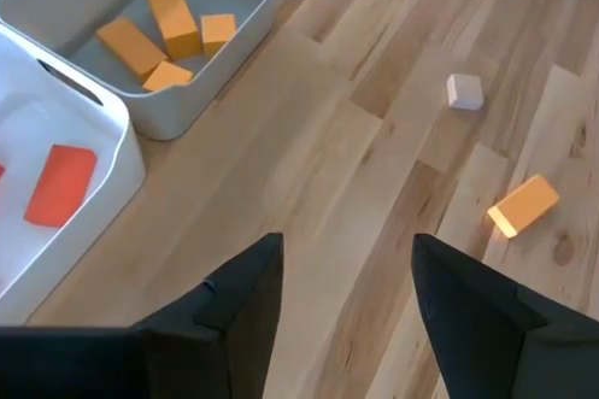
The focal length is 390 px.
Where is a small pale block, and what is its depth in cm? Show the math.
Position in the image: (464, 84)
Endpoints: (447, 92), (482, 92)
Size in pixels = 482 − 447 = 35 px
Real size ≈ 3.4 cm
Depth = focal length × real size ÷ size in pixels = 390 × 3.4 ÷ 35 = 37.9 cm
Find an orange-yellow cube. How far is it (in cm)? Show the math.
Position in the image: (169, 7)
Endpoints: (158, 25), (189, 13)
Size in pixels = √((189 − 158)² + (25 − 13)²) = 33 px
Real size ≈ 2.9 cm
Depth = focal length × real size ÷ size in pixels = 390 × 2.9 ÷ 33 = 34.3 cm
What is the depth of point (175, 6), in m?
0.341
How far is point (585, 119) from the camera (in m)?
0.397
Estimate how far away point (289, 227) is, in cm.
31.5
